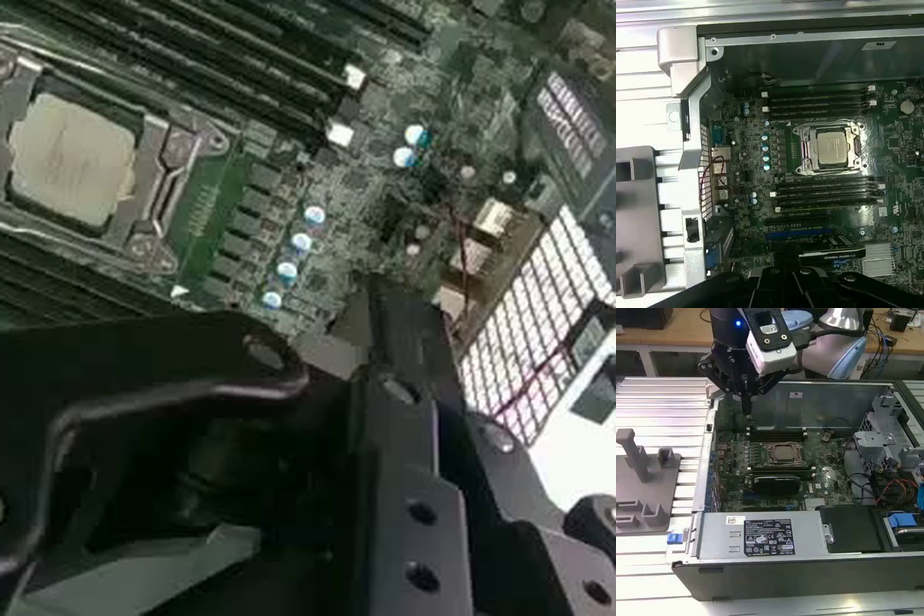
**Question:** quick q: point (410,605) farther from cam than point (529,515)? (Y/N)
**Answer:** N

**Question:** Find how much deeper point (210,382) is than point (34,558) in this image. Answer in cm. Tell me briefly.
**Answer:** Roughly 3.2 centimetres.

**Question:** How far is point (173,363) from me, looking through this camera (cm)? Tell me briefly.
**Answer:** Around 10.5 centimetres.

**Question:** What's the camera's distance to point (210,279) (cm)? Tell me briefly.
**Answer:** Roughly 36.7 centimetres from the viewpoint.

